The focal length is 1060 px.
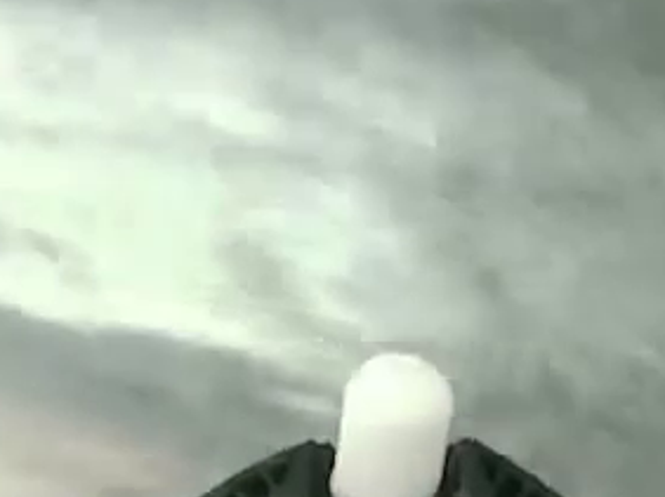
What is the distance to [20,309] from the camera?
18.4 centimetres

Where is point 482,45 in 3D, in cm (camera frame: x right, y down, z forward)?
(2.3, -3.1, 16.5)

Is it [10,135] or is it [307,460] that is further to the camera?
[10,135]

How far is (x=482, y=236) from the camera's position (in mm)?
170

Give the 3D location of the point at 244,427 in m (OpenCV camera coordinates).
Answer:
(-0.015, 0.030, 0.182)

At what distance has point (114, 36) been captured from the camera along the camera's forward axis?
0.173 metres

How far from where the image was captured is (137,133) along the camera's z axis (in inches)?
6.92

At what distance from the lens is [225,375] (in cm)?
18.1

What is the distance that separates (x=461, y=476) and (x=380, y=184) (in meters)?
0.061

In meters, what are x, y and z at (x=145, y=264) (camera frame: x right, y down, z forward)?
(-0.030, 0.003, 0.180)

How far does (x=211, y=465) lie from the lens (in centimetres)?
18.4

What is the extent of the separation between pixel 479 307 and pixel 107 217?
0.062m

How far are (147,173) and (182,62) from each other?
1.9 centimetres

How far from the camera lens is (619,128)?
16.4 centimetres

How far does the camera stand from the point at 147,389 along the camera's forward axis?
0.183 meters

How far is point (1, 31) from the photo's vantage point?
0.176 metres

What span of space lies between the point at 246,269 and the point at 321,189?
0.018m

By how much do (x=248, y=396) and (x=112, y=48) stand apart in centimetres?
6.0

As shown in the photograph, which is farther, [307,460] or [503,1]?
[503,1]

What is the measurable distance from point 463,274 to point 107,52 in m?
0.066
